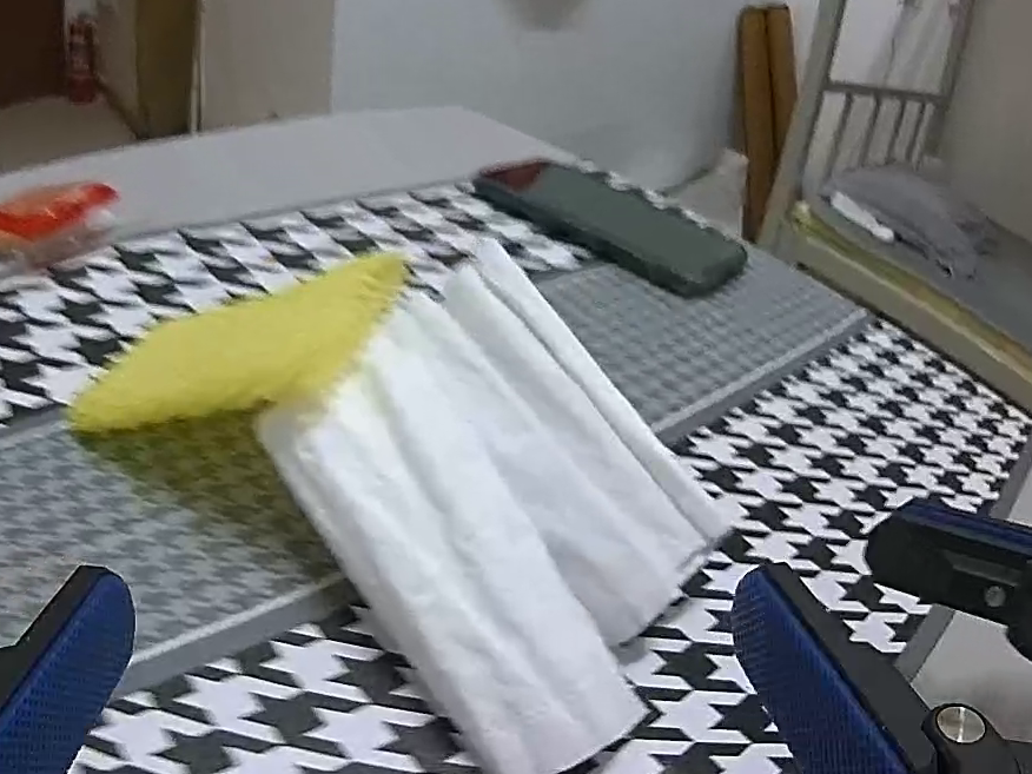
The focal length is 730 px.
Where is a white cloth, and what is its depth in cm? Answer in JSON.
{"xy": [474, 487], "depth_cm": 18.4}
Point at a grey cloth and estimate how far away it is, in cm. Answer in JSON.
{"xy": [932, 222], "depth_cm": 126.0}
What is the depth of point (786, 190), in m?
1.28
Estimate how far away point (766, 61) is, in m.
1.97
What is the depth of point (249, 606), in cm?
18.8
